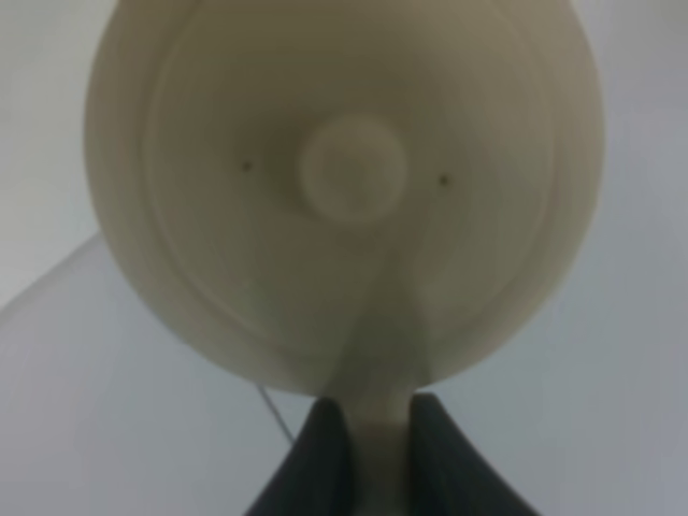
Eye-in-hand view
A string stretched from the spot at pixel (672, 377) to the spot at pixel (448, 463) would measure 29.1 cm.
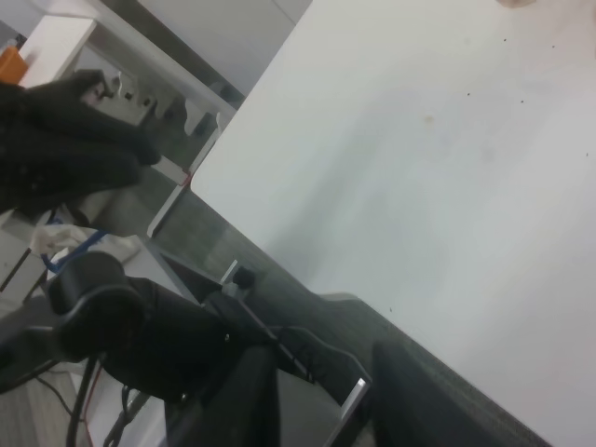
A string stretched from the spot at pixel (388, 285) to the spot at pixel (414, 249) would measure 4.2 cm.
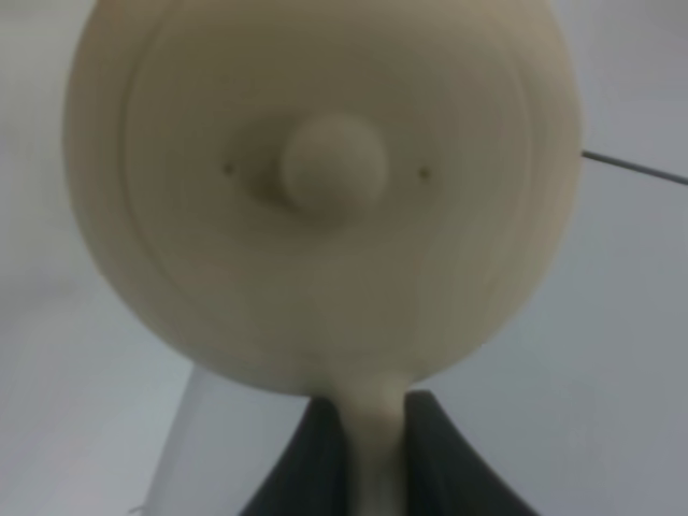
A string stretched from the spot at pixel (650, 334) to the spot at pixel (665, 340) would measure 0.8 cm.
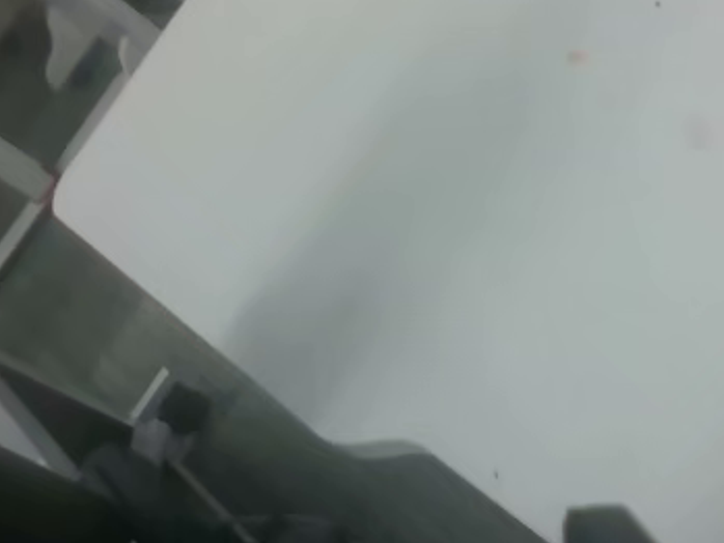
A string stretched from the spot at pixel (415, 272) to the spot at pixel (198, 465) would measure 126.9 cm.
